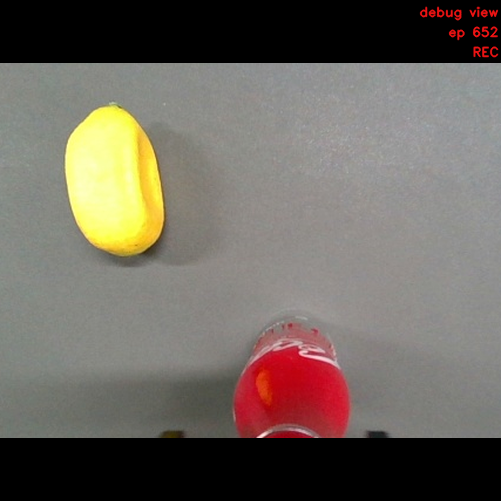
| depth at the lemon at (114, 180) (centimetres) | 24 |
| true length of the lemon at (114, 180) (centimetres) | 8 |
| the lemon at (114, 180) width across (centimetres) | 5 |
